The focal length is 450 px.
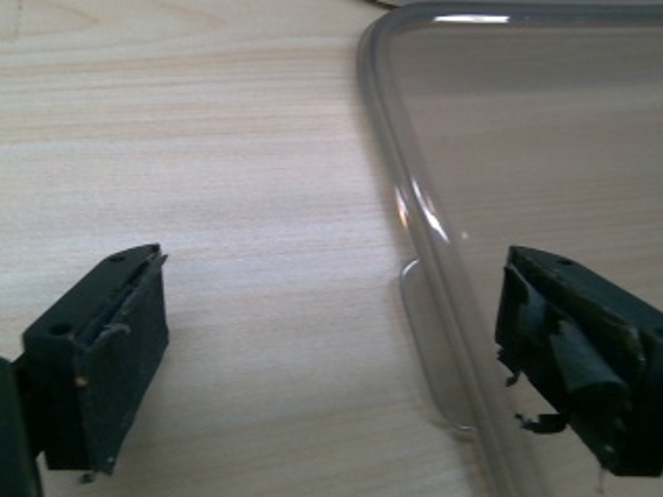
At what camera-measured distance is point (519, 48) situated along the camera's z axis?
0.18 metres

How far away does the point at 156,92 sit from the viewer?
0.14 meters

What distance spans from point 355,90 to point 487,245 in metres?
0.07

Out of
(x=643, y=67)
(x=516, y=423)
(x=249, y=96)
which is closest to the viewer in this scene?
(x=516, y=423)

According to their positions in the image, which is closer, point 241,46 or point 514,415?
point 514,415

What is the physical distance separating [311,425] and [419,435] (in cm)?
2.7

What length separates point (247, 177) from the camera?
0.13 metres

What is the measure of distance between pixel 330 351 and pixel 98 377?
0.206 feet

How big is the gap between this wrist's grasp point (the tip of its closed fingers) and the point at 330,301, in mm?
9

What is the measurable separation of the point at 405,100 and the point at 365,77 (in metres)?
0.02

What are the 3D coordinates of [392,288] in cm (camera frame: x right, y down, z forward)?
(1.6, 1.1, 12.6)

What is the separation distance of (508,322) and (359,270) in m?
0.04

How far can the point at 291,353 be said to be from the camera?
11.2cm

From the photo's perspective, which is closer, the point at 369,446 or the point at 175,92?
the point at 369,446

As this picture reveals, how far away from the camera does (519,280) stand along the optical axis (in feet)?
0.30

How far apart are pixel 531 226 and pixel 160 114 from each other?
0.12 meters

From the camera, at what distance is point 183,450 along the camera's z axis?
0.317 ft

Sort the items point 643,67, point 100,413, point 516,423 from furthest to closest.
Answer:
point 643,67
point 516,423
point 100,413

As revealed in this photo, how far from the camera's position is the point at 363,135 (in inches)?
5.77

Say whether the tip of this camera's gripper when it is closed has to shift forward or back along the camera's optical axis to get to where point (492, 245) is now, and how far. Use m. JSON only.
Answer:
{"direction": "forward", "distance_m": 0.026}

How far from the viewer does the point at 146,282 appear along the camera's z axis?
0.260ft

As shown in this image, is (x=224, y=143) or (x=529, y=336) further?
(x=224, y=143)

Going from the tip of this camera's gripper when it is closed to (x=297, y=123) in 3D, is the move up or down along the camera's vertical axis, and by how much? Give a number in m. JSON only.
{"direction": "up", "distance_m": 0.047}

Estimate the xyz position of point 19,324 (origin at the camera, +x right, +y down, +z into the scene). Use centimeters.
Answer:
(-7.3, 1.8, 9.9)

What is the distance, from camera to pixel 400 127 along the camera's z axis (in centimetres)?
15.1

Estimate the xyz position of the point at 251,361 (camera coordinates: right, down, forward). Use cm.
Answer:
(-2.0, 2.8, 10.9)

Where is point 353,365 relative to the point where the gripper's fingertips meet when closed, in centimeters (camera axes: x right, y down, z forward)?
(0.6, 2.2, 0.0)
